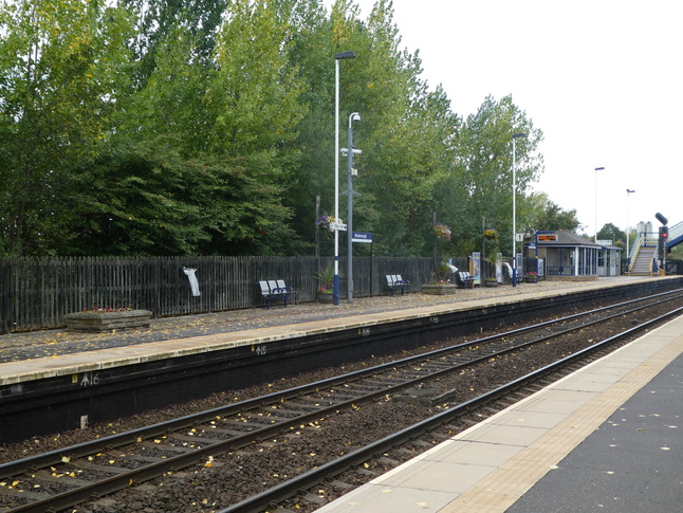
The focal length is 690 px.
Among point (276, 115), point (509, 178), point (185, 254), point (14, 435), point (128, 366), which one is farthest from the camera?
point (509, 178)

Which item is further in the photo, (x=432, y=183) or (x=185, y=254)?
(x=432, y=183)

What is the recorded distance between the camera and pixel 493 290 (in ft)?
125

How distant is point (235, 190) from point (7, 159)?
8634mm

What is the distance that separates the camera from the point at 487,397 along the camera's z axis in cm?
1058

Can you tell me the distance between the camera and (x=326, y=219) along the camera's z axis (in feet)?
93.2

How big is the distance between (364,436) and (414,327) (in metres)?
9.37

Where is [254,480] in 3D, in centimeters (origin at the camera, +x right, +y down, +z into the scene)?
(-85, 218, 668)

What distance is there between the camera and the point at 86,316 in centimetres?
1589

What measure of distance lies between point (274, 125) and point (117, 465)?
23747 millimetres

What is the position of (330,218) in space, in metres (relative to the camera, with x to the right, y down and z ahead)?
(-0.45, -1.53, 27.62)

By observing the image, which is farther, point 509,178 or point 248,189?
point 509,178

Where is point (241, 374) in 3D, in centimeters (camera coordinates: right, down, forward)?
(-173, 204, 1184)

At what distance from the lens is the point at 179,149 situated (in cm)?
2512

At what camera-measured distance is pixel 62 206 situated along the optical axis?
19500 millimetres

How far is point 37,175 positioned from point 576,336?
1581 centimetres

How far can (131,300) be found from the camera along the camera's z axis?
61.3 feet

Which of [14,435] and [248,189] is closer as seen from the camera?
[14,435]

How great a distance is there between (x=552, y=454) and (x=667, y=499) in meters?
1.44

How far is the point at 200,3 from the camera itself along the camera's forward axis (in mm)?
37875

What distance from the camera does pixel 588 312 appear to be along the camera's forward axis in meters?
28.5

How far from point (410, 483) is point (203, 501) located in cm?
184

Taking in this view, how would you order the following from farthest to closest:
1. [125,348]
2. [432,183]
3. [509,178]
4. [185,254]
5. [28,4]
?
[509,178] > [432,183] > [185,254] > [28,4] > [125,348]
